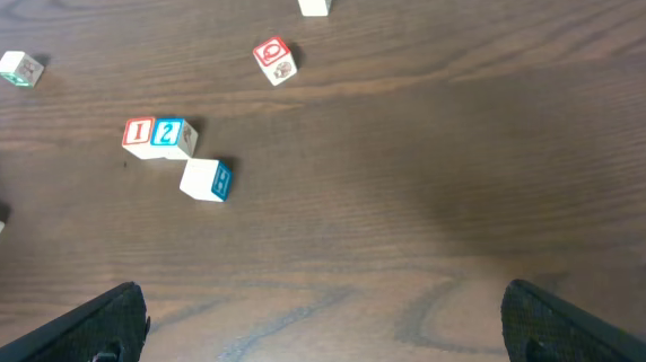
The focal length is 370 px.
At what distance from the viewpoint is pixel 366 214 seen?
311 millimetres

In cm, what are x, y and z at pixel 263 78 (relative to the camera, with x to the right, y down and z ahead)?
(-6.3, -10.9, 38.6)

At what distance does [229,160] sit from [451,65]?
0.23 meters

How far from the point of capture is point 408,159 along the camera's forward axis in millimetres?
323

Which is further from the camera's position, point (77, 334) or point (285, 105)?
point (285, 105)

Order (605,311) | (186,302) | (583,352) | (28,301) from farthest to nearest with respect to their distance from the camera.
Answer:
(28,301)
(186,302)
(605,311)
(583,352)

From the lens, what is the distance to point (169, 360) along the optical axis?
0.30 meters

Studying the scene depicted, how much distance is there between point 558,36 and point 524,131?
4.29 inches

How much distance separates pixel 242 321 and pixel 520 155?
26.7 centimetres

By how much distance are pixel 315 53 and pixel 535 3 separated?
22.4 centimetres

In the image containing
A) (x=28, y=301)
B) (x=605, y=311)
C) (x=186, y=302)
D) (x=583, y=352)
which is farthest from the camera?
(x=28, y=301)

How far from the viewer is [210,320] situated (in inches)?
11.88

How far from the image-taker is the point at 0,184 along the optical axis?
399mm

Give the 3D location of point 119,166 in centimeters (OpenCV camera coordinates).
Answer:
(-21.3, -1.5, 37.8)

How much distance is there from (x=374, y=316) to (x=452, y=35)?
0.908 ft

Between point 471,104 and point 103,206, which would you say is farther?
point 103,206

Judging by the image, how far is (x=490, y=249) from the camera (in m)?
0.28

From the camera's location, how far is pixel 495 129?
1.044 feet

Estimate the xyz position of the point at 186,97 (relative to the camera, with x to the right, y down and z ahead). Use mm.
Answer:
(-149, -91, 395)

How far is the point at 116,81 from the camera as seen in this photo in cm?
42.5

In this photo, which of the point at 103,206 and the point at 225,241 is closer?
the point at 225,241

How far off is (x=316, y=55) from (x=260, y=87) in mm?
68

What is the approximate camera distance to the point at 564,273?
0.27 metres
